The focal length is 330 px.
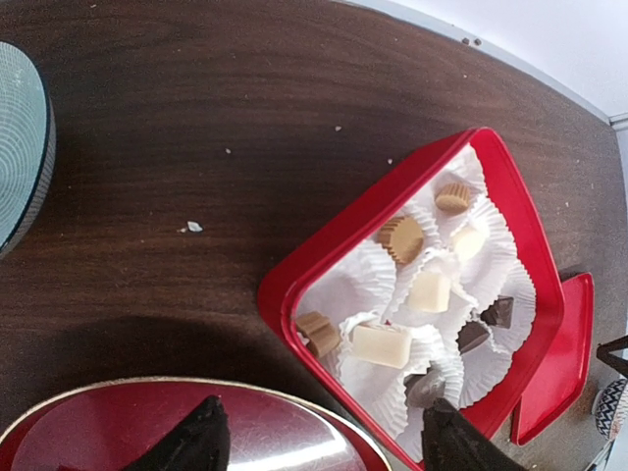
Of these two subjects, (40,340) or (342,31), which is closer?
(40,340)

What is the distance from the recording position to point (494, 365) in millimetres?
230

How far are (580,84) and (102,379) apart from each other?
26.15 inches

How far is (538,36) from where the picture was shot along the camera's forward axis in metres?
0.28

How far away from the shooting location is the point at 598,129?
0.41m

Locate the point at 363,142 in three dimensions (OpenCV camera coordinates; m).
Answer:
(0.028, -0.070, 0.217)

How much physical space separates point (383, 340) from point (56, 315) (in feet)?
0.63

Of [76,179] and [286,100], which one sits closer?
[76,179]

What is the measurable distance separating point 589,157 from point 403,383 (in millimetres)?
451

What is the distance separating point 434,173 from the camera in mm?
166

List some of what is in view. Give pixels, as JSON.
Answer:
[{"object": "greenish ribbed dish", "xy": [20, 157]}]

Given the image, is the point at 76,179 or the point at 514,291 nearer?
the point at 76,179

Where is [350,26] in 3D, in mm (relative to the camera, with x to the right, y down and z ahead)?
(22, -170, 218)

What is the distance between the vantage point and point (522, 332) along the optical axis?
0.24 meters

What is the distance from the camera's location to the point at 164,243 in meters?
0.17

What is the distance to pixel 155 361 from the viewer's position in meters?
0.16

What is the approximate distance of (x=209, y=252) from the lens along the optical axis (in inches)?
6.98

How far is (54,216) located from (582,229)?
21.46 inches
